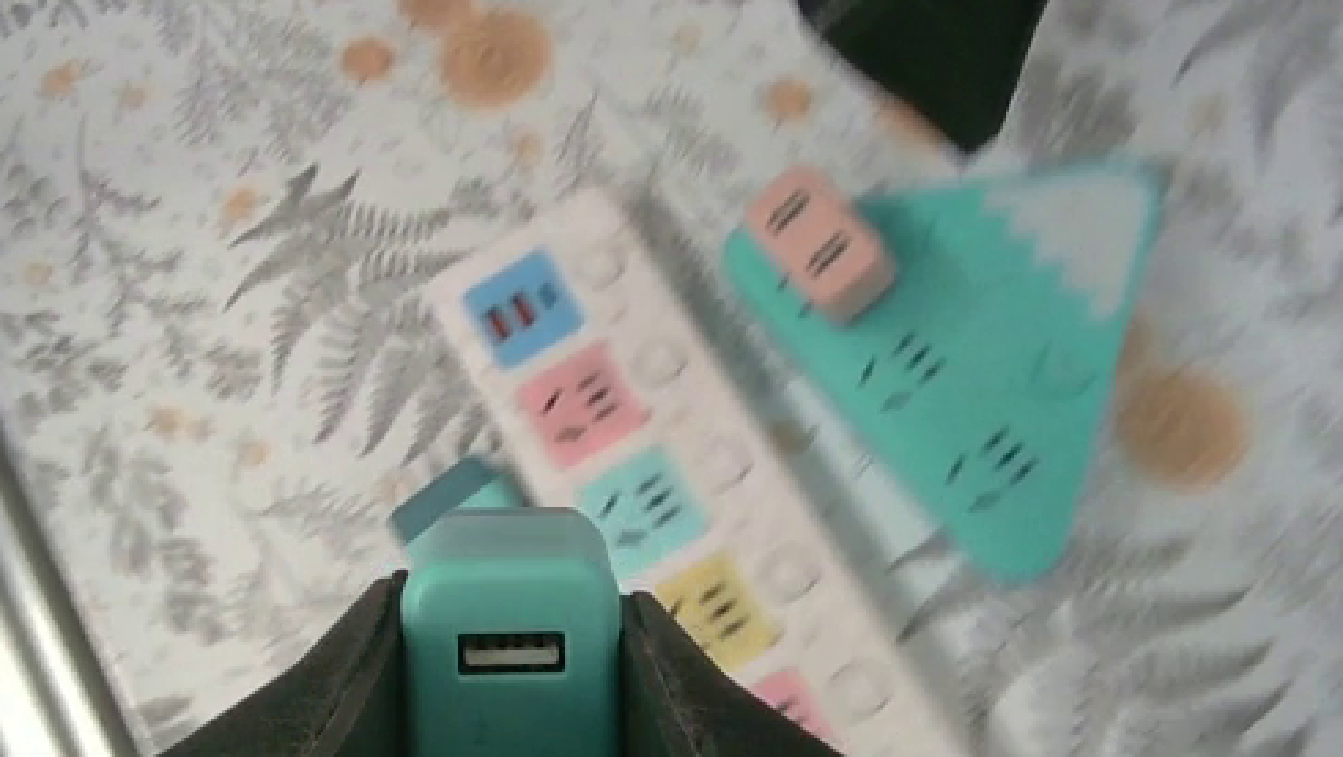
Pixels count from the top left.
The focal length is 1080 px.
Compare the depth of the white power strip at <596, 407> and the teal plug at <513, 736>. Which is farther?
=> The white power strip
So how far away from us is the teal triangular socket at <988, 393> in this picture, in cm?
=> 34 cm
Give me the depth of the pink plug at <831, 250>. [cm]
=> 32 cm
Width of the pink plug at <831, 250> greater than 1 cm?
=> Yes
